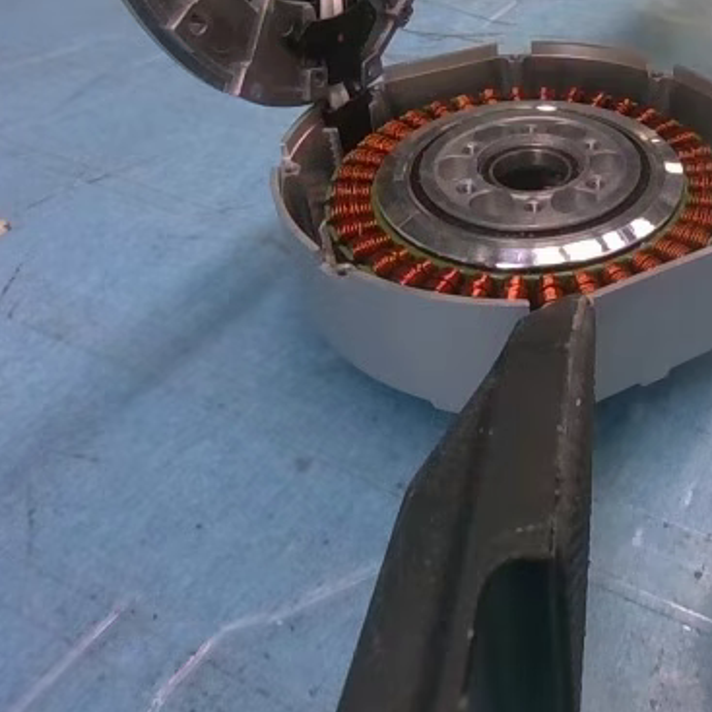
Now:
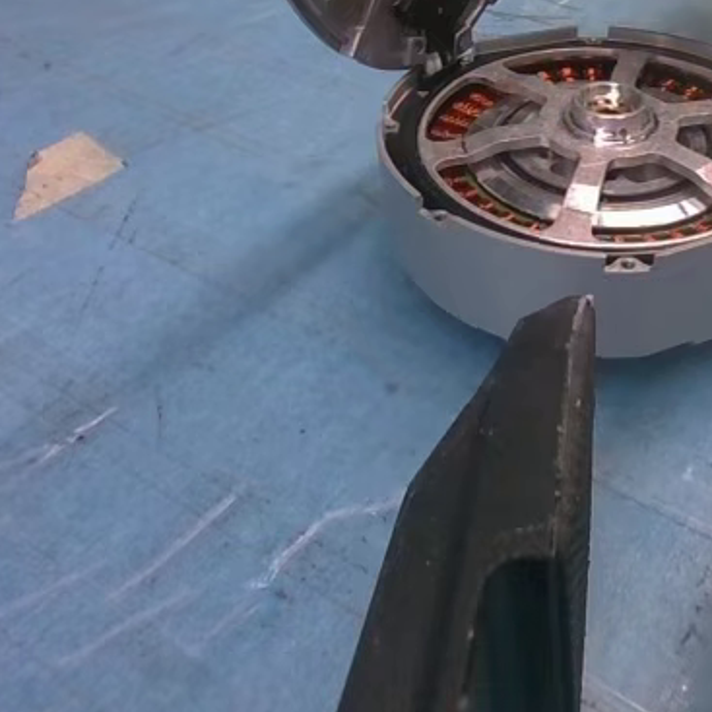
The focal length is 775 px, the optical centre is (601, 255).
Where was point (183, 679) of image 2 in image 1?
out of view
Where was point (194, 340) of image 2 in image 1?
[78, 426]
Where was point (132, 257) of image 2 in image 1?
[11, 333]
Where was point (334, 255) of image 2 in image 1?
[241, 313]
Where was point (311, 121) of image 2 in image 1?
[219, 163]
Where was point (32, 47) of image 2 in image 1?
out of view
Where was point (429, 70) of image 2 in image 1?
[334, 103]
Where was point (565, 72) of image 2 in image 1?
[487, 94]
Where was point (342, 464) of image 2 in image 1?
[244, 562]
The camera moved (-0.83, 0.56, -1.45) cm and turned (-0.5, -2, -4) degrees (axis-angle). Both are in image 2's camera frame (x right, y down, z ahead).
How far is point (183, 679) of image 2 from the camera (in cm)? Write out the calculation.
In image 1: out of view, so can't triangulate
Depth ~ 10.6 cm
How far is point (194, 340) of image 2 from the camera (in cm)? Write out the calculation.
In image 1: (78, 426)
Lens distortion: too large to triangulate
Depth ~ 15.4 cm
